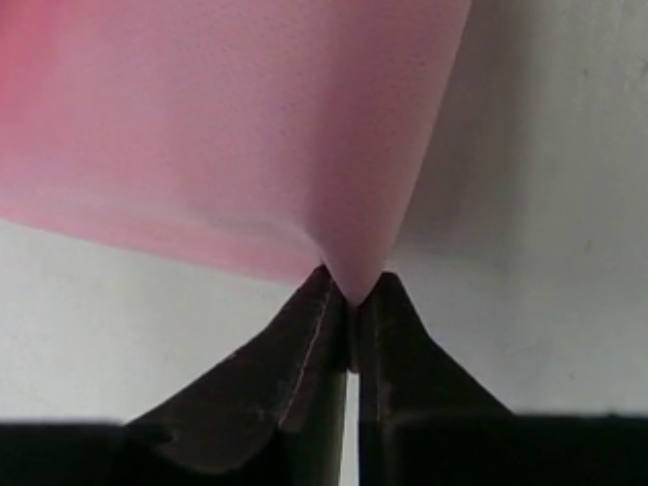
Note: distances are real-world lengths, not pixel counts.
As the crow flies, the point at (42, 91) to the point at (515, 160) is 90 millimeters.
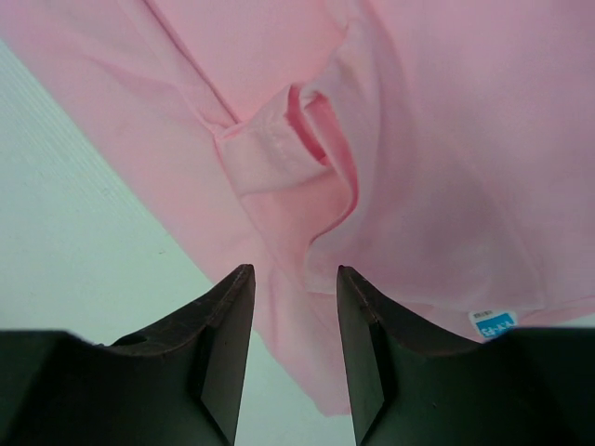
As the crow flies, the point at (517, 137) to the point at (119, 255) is 255 millimeters.
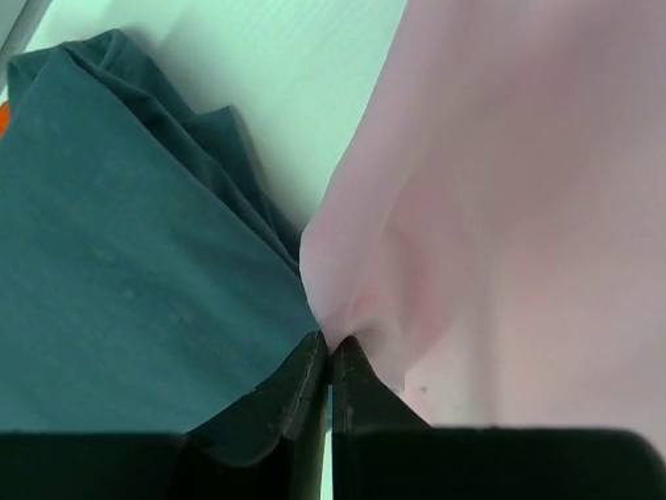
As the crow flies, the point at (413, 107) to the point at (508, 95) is 38 millimeters.
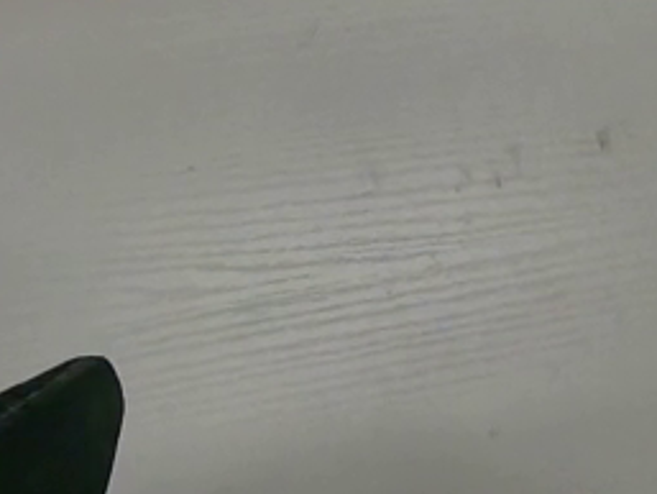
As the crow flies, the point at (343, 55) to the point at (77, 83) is 85 millimeters.
